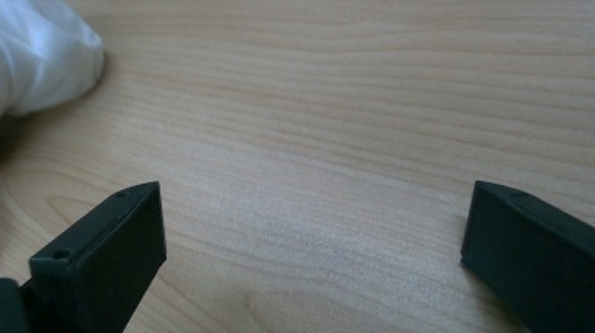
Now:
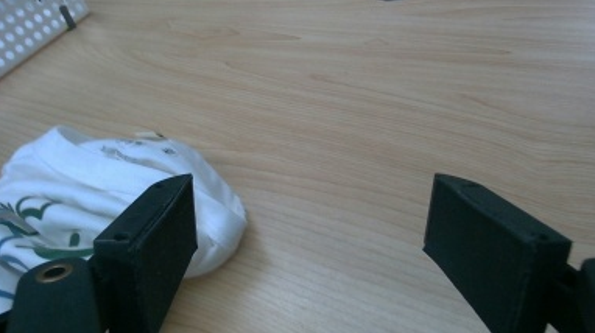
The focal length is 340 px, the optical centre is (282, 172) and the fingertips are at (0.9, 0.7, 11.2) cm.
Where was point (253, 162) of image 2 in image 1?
[133, 13]
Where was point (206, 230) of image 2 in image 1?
[31, 47]
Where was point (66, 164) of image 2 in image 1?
out of view
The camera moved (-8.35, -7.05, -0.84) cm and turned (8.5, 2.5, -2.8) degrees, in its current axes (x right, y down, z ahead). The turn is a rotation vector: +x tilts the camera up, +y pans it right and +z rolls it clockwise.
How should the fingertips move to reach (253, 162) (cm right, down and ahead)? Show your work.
In image 1: (133, 13)
Lens distortion: small
Without the rotation = (133, 13) rotated by (-8.5, -2.5, 2.8) degrees = (131, 62)
Disparity in x = 131 - 253 = -122 px
Pixels from centre = 131 - 282 = -151 px
Depth = (focal length · move right - pixels from centre · move ahead) / disparity = (340 · (-8.35) - (-151) · (-0.84)) / (-122) = (-2839 - 126.84) / (-122) = -2965.84 / (-122) = 24.3 cm
Right of the camera = (x - centre x) · depth / focal length = (253 - 282) · 24.3 / 340 = -2.1 cm
Down from the camera = (y - centre y) · depth / focal length = (162 - 172) · 24.3 / 340 = -0.7 cm
Offset = (right, down, depth) - fingertips = (-2.1, -0.7, 24.3) - (0.9, 0.7, 11.2) = (-3.0, -1.4, 13.1) cm
Would the fingertips close on that exact spot? no
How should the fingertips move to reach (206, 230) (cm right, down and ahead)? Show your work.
In image 1: (31, 47)
Lens distortion: small
Without the rotation = (31, 47) rotated by (-8.5, -2.5, 2.8) degrees = (25, 86)
Disparity in x = 25 - 206 = -181 px
Pixels from centre = 25 - 282 = -257 px
Depth = (focal length · move right - pixels from centre · move ahead) / disparity = (340 · (-8.35) - (-257) · (-0.84)) / (-181) = (-2839 - 215.88) / (-181) = -3054.88 / (-181) = 16.9 cm
Right of the camera = (x - centre x) · depth / focal length = (206 - 282) · 16.9 / 340 = -3.8 cm
Down from the camera = (y - centre y) · depth / focal length = (230 - 172) · 16.9 / 340 = 2.9 cm
Offset = (right, down, depth) - fingertips = (-3.8, 2.9, 16.9) - (0.9, 0.7, 11.2) = (-4.7, 2.2, 5.7) cm
Would the fingertips close on that exact spot? no
